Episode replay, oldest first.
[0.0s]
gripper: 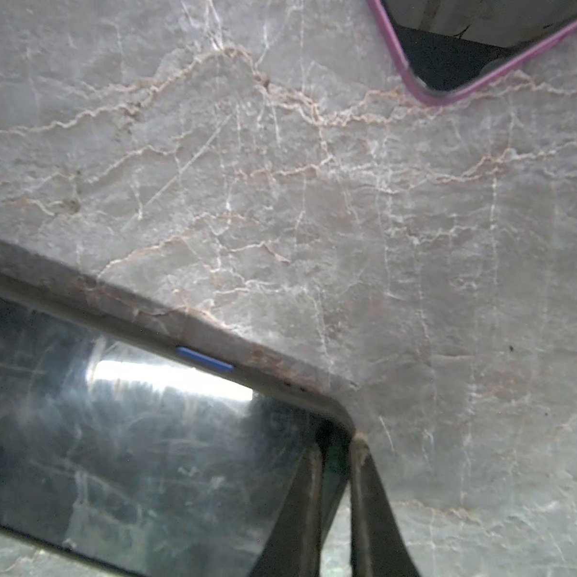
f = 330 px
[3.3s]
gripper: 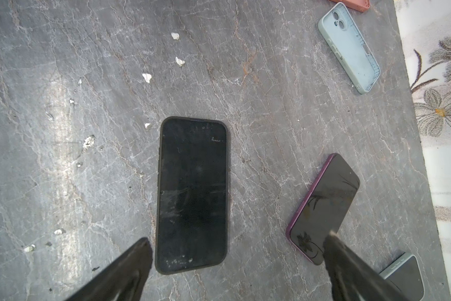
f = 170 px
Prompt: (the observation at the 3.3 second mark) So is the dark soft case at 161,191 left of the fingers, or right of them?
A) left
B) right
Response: A

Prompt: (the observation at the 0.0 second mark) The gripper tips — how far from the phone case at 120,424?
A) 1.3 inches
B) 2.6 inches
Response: B

